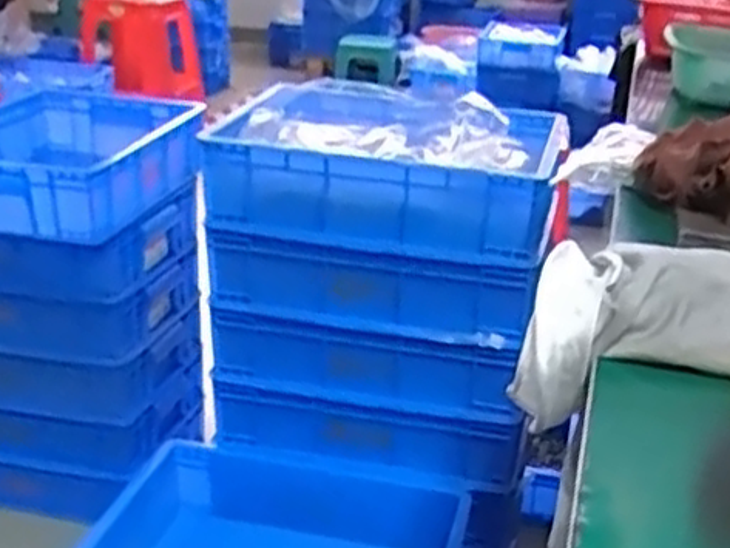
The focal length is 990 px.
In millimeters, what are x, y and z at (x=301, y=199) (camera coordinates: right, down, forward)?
(-71, -84, 1148)

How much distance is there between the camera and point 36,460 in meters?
1.587

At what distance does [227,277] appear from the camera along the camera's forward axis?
47.75 inches

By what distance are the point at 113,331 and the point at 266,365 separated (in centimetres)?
34.9

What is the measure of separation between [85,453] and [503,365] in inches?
29.41

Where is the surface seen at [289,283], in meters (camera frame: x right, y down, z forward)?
(-0.089, 0.012, 1.197)

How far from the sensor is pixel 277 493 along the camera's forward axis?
128.3 centimetres

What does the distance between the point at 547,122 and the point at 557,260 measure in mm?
646

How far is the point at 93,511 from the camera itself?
62.27 inches

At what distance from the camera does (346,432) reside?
1.242 metres

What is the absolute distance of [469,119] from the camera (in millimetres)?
1220

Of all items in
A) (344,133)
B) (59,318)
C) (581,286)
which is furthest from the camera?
(59,318)

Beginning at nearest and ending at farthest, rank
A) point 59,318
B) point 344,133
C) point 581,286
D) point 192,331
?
point 581,286, point 344,133, point 59,318, point 192,331

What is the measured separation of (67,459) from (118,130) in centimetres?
53.1

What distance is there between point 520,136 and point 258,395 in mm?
481

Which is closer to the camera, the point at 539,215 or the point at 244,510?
the point at 539,215

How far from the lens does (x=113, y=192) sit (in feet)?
4.508

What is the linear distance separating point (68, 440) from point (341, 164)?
73.1 cm

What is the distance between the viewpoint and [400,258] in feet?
3.742

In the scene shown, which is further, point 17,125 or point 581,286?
point 17,125

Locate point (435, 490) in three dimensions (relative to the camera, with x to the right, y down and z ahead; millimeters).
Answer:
(87, 267, 1205)

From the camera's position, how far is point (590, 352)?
61.9cm

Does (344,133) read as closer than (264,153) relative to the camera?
No
